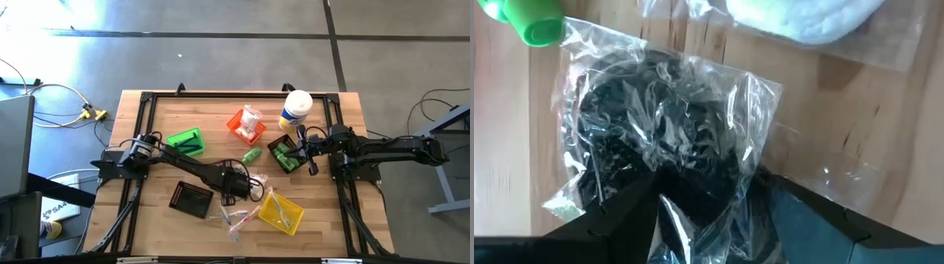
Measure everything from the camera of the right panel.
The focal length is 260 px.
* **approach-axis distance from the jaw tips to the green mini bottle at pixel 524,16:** 2.8 cm
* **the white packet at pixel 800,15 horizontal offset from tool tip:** Right: 2.8 cm
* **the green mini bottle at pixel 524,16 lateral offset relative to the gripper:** Left: 8.3 cm
